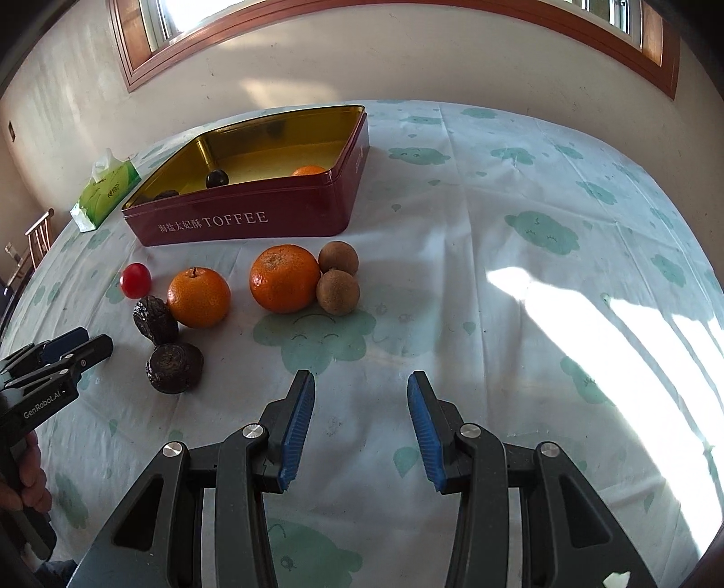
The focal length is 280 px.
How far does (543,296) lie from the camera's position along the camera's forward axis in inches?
5.98

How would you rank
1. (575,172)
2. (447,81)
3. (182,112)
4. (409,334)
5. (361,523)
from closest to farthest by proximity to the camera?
(361,523) < (409,334) < (575,172) < (447,81) < (182,112)

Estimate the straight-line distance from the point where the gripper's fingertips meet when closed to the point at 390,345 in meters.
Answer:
0.03

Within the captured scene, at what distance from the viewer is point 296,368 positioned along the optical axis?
0.14 metres

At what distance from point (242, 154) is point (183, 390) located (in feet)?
1.06

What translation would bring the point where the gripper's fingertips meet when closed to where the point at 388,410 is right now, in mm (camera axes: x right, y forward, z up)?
(12, -4, -12)

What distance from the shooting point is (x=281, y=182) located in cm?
16.3

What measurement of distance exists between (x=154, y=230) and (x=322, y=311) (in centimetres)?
19.8

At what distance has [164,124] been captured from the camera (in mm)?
579

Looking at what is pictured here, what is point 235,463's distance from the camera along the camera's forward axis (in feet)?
0.20

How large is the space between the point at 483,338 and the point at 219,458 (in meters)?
0.14

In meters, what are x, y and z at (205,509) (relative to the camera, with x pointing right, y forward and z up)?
(-0.080, 0.099, -0.105)

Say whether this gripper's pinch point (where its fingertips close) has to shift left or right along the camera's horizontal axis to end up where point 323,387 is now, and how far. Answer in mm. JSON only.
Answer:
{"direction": "left", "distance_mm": 20}

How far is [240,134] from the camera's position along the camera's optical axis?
11.37 inches

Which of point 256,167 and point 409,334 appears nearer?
point 409,334

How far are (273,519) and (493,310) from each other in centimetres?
16.2

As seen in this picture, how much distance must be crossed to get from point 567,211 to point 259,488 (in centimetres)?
29.8

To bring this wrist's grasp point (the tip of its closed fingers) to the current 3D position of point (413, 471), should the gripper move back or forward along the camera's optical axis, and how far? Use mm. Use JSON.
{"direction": "back", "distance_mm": 22}

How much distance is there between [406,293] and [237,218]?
0.449ft

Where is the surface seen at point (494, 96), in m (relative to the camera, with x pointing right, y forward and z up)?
(0.286, 0.414, 0.448)

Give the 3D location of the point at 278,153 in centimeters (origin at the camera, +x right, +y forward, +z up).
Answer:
(-10.1, 29.8, 19.1)

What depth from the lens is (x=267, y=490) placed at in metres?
0.06

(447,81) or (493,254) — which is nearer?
(493,254)

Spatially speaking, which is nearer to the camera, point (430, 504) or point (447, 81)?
point (430, 504)

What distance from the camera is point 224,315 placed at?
0.514 feet

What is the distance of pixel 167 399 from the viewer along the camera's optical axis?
135mm

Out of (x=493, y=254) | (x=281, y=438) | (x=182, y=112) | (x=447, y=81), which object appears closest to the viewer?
(x=281, y=438)
